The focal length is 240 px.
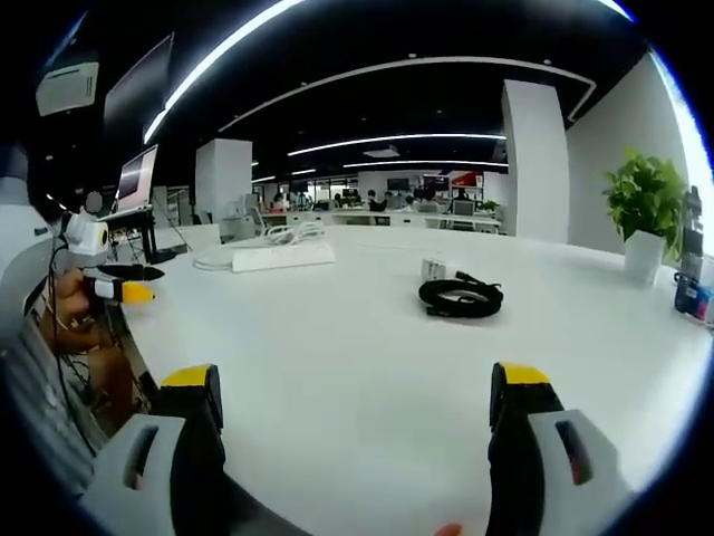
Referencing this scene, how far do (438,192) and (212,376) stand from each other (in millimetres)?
5595

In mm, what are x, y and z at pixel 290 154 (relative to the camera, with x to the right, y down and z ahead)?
(-1553, -2682, 5028)

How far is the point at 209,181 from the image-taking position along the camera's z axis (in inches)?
144.77

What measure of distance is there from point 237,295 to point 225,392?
194mm

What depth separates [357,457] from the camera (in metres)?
0.091

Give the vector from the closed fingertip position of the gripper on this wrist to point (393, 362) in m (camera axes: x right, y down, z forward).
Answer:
(0.018, 0.019, 0.044)

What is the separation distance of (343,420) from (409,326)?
12.4cm

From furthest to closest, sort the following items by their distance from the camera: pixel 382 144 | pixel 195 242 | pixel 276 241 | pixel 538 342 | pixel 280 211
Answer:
pixel 382 144 > pixel 280 211 > pixel 195 242 > pixel 276 241 > pixel 538 342

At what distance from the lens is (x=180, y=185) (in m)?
4.201

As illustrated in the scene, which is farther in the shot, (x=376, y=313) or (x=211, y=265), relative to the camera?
(x=211, y=265)

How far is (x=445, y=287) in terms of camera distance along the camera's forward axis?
28.0 centimetres

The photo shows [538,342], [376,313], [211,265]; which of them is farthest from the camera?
[211,265]

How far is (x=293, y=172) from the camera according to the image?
5286 millimetres

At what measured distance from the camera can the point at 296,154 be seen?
5071 mm

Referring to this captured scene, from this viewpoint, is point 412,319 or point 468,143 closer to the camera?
point 412,319

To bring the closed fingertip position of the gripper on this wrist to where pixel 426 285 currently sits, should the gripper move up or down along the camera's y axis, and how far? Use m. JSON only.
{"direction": "up", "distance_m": 0.033}

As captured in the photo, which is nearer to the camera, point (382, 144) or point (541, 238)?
point (541, 238)

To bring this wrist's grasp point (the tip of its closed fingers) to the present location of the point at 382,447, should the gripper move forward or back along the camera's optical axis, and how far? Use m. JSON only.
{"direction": "back", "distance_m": 0.030}

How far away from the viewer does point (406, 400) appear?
0.133m

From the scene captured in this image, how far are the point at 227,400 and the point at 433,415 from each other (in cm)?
13.3

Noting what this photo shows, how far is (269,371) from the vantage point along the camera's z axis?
15.7 cm

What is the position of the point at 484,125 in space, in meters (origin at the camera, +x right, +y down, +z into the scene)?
(2.330, -2.556, 3.226)

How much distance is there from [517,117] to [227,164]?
4782mm

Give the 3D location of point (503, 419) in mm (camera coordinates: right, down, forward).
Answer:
(52, 54, 58)

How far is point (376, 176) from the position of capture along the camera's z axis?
5.406 meters

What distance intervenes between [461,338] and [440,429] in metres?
0.103

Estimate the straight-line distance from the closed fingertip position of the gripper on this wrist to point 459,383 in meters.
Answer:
0.068
